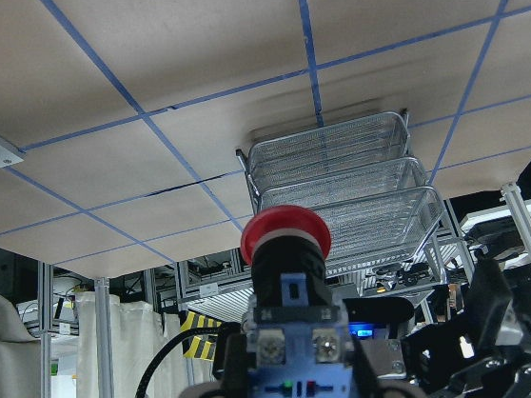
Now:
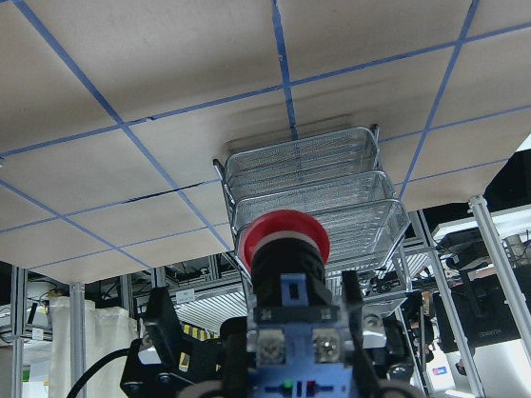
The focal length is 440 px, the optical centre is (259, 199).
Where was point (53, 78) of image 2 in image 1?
[72, 67]
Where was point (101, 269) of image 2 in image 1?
[124, 264]
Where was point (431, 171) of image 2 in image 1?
[462, 158]
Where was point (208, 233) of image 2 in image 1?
[232, 226]
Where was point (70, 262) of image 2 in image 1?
[94, 257]
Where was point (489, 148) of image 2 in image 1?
[525, 131]
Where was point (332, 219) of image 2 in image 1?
[360, 209]
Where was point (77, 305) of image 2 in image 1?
[102, 299]
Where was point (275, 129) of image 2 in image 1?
[300, 116]
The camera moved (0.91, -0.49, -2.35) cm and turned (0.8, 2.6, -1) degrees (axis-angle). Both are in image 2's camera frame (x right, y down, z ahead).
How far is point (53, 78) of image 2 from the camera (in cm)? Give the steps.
Same point in image 1: (72, 67)
Lens distortion: small
With the camera's turn undone = (72, 67) rotated by (-0.8, -2.6, 1) degrees = (51, 68)
Disparity in y = 68 - 78 = -10 px
Pixels from centre = 68 - 199 = -131 px
Depth = (focal length × move down - pixels from centre × move ahead) / disparity = (440 × (-0.49) - (-131) × (-2.35)) / (-10) = (-215.6 - 307.85) / (-10) = -523.45 / (-10) = 52.3 cm
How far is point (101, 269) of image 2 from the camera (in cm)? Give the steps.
Same point in image 1: (124, 264)
Lens distortion: small
With the camera's turn undone = (124, 264) rotated by (-0.8, -2.6, 1) degrees = (100, 269)
Disparity in x = 100 - 101 = -1 px, too small to triangulate
Depth by eye ≈ 124.2 cm
